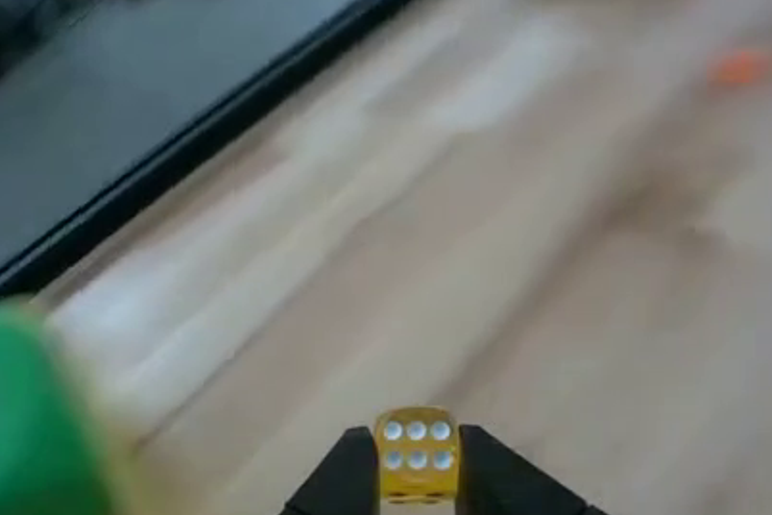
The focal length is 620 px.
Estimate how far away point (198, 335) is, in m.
0.325
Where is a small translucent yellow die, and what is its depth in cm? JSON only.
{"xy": [415, 429], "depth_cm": 11.0}
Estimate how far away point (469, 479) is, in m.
0.092
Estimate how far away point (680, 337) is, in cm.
27.4
